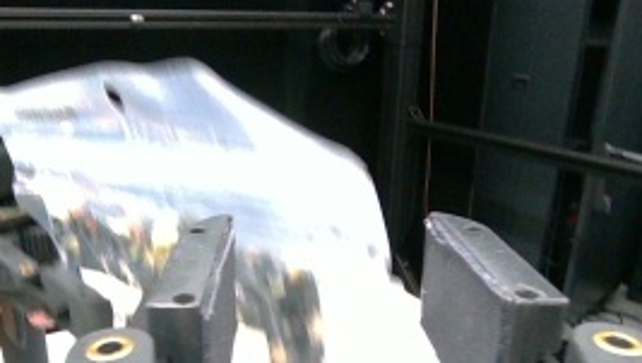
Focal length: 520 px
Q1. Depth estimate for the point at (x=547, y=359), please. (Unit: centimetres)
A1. The point at (x=547, y=359) sits about 7.6 cm away.

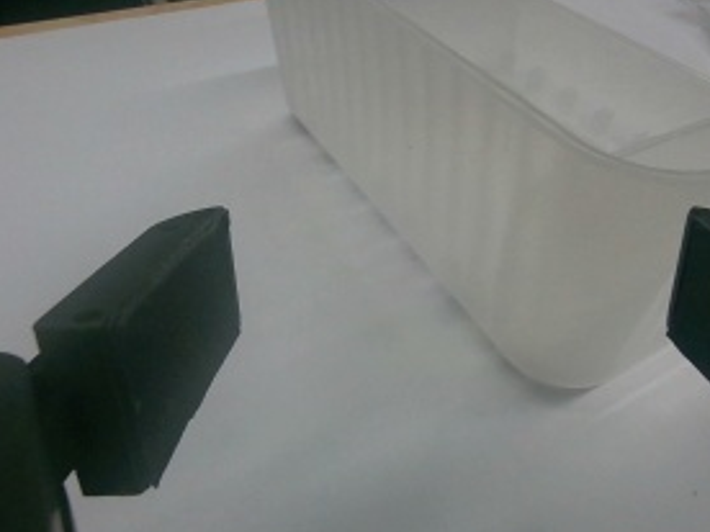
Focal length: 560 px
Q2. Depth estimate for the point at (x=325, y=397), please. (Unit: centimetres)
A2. The point at (x=325, y=397) sits about 17.7 cm away.

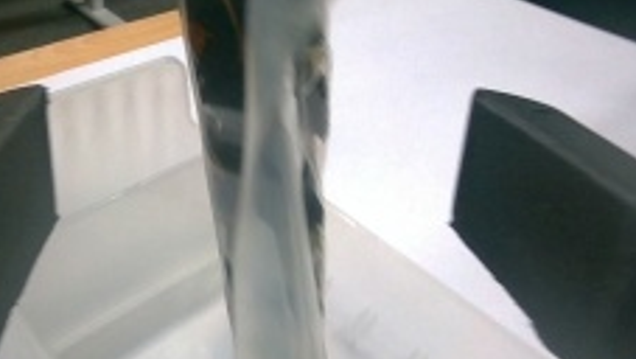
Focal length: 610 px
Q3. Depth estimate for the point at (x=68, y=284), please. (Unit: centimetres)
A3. The point at (x=68, y=284) sits about 24.2 cm away.

